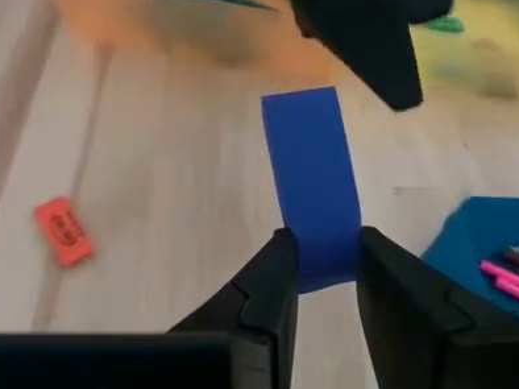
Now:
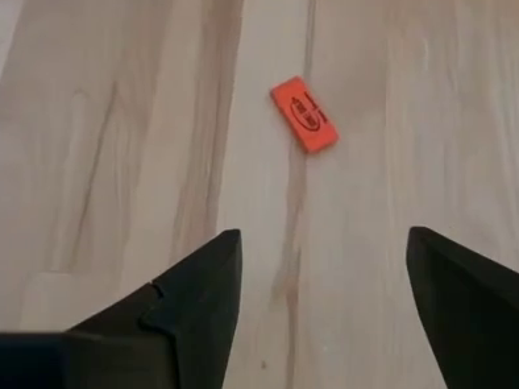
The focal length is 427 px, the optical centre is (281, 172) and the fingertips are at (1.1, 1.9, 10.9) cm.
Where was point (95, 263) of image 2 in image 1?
out of view
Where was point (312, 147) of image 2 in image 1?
[66, 259]
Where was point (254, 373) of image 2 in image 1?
out of view
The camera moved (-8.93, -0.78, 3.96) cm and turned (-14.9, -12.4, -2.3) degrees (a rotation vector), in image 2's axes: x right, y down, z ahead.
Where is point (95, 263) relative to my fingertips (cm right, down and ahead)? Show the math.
In image 1: out of view, so can't triangulate
Depth by eye ≈ 22.3 cm
Right of the camera = (x - centre x) · depth / focal length = (95 - 281) · 22.3 / 427 = -9.7 cm
Down from the camera = (y - centre y) · depth / focal length = (263 - 172) · 22.3 / 427 = 4.8 cm
Offset = (right, down, depth) - fingertips = (-9.7, 4.8, 22.3) - (1.1, 1.9, 10.9) = (-10.8, 2.9, 11.4) cm
Would closing now pinch that exact spot? no
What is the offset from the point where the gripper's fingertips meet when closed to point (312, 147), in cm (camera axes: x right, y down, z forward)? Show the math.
In image 1: (66, 259)
Lens distortion: small
With the camera's turn undone = (66, 259) rotated by (14.9, 12.4, 2.3) degrees = (174, 138)
Parallax in x = 174 - 312 = -138 px
Pixels from centre = 174 - 281 = -107 px
Depth = (focal length · move right - pixels from centre · move ahead) / parallax = (427 · (-8.93) - (-107) · 3.96) / (-138) = (-3813.11 - (-423.72)) / (-138) = -3389.39 / (-138) = 24.6 cm
Right of the camera = (x - centre x) · depth / focal length = (312 - 281) · 24.6 / 427 = 1.8 cm
Down from the camera = (y - centre y) · depth / focal length = (147 - 172) · 24.6 / 427 = -1.4 cm
Offset = (right, down, depth) - fingertips = (1.8, -1.4, 24.6) - (1.1, 1.9, 10.9) = (0.7, -3.3, 13.7) cm
Would closing now pinch that exact spot? no
